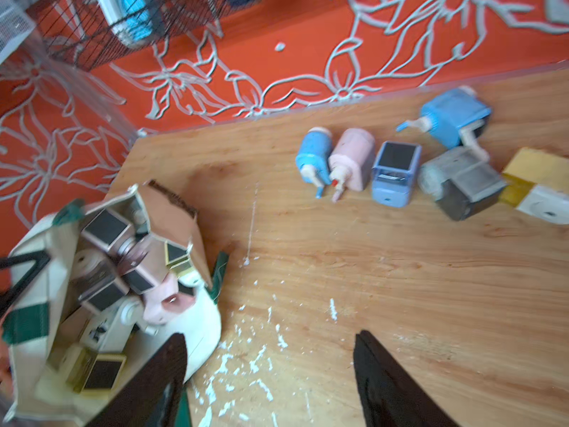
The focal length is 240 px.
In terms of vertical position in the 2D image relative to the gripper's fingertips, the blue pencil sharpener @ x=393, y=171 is further up.
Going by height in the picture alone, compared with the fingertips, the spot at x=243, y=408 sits lower.
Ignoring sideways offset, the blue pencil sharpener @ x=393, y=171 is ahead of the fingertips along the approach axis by 10.6 in.
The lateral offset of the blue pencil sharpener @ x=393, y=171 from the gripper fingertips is 6.8 in to the right.
